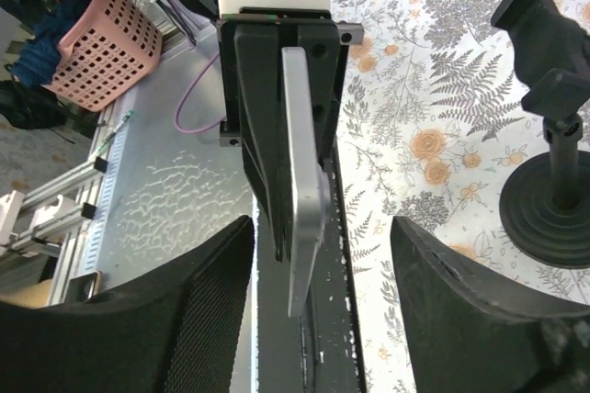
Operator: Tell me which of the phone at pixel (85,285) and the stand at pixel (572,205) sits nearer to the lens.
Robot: stand
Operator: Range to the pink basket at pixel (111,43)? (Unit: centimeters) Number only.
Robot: 81.4
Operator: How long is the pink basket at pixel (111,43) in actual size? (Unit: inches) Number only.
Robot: 10.3
